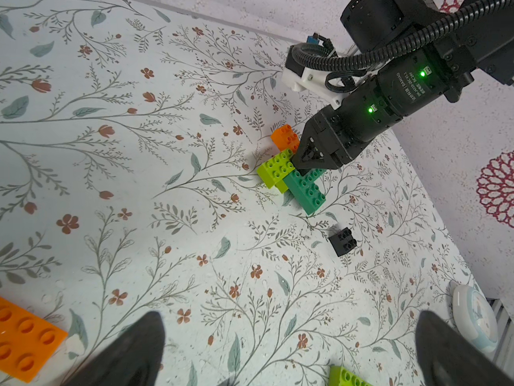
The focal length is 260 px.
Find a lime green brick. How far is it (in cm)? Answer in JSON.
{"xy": [279, 166], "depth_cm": 38.2}
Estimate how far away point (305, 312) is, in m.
0.339
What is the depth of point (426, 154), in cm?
75.5
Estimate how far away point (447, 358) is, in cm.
7.6
